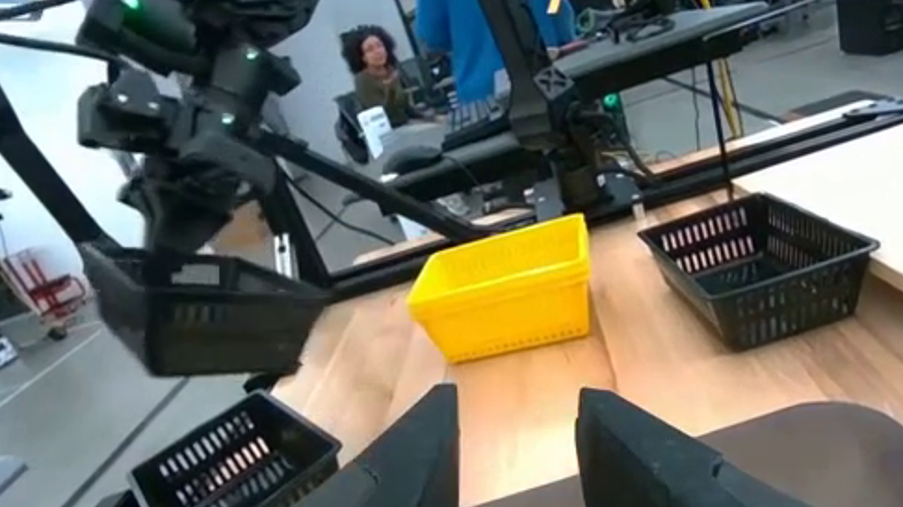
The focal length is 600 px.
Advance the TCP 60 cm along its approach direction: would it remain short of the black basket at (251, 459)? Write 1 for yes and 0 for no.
0
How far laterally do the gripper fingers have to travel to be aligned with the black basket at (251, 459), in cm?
left: 18.1 cm
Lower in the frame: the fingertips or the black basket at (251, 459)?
the black basket at (251, 459)
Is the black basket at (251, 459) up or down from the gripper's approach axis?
down
